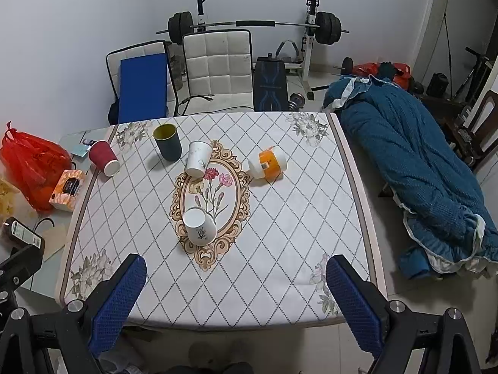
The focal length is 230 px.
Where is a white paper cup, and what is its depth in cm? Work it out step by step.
Position in the image: (198, 158)
Edge pixels: (195, 178), (202, 141)
Size in the image = sqrt((202 - 195)^2 + (178 - 141)^2) = 38 px
True size: about 10.8 cm
Distance = focal length * true size / size in the image = 230 * 10.8 / 38 = 65.4 cm
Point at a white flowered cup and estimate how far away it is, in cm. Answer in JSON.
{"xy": [199, 225], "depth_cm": 50.0}
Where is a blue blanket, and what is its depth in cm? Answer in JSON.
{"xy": [415, 161], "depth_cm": 106.5}
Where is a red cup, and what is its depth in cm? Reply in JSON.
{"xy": [103, 157], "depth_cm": 66.6}
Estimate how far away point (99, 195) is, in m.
0.666
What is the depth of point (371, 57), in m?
2.089
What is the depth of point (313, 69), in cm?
236.3
